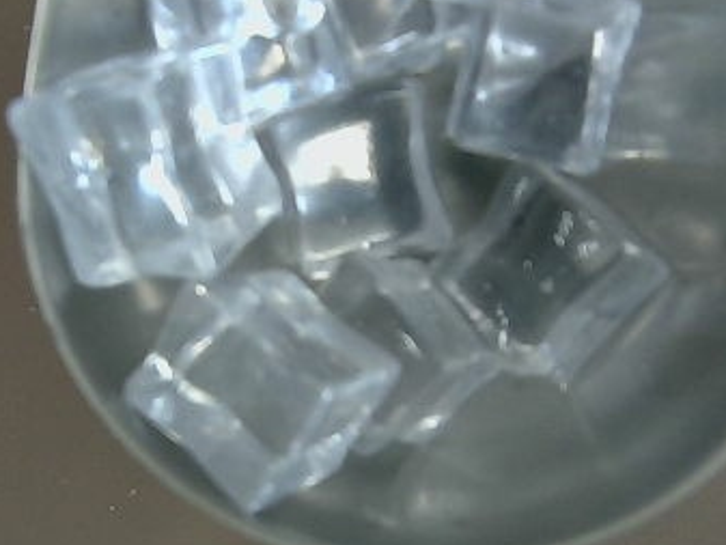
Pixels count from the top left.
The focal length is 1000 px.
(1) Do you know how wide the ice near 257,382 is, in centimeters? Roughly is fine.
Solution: That'd be about 3 cm.
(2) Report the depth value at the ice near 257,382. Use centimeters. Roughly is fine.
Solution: 14 cm.
